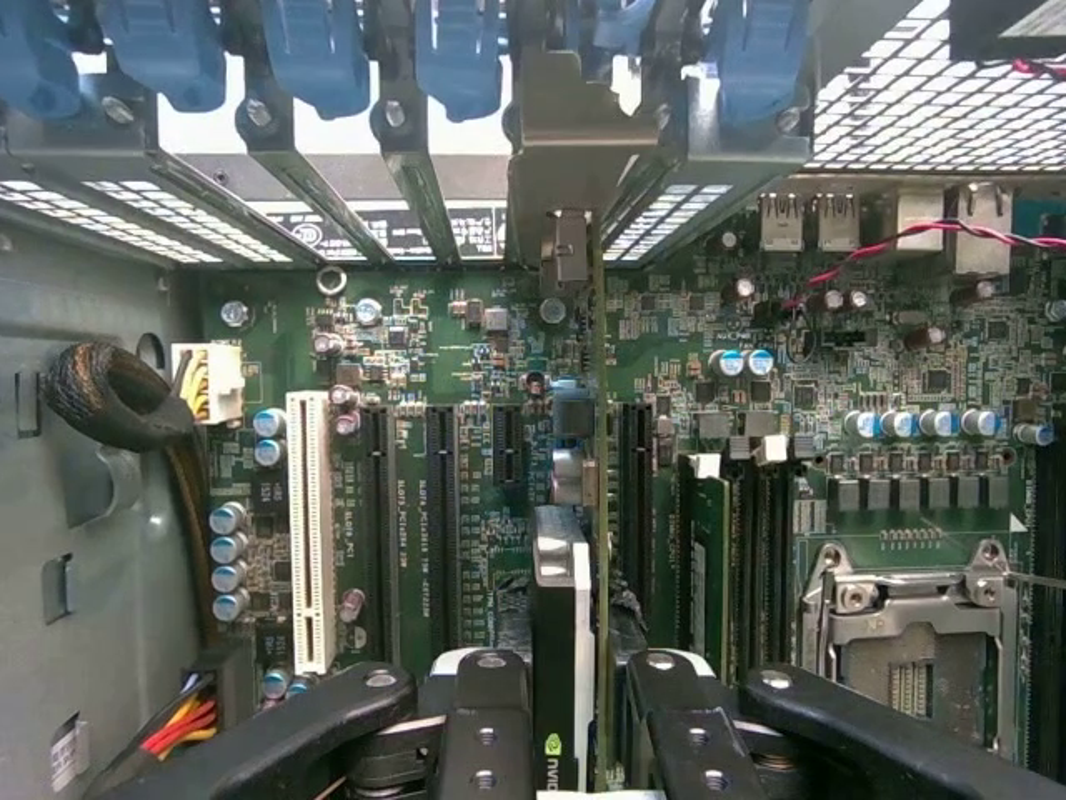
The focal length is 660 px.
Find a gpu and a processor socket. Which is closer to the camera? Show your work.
Gpu: pixel (565, 619), depth: about 12.6 cm
Processor socket: pixel (908, 640), depth: about 21.9 cm
Compare the depths: 12.6 < 21.9
Closer: gpu
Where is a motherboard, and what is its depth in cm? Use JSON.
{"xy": [418, 369], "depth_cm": 21.0}
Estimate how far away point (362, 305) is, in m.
0.208
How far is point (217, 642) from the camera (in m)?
0.205
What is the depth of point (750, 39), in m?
0.088
